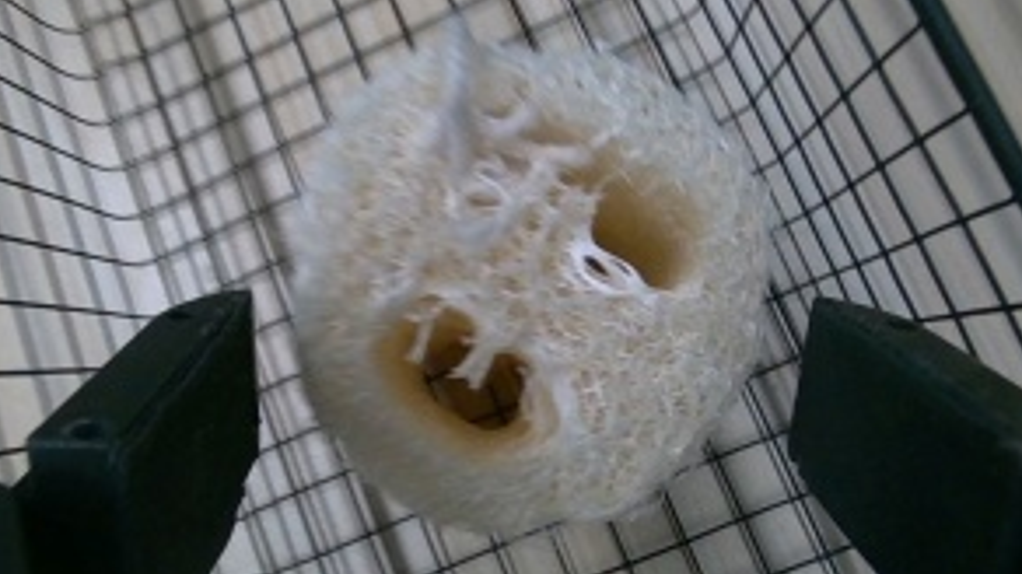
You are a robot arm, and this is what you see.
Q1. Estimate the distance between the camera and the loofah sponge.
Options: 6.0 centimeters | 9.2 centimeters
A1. 9.2 centimeters

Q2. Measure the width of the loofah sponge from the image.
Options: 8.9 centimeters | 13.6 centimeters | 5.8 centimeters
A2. 5.8 centimeters

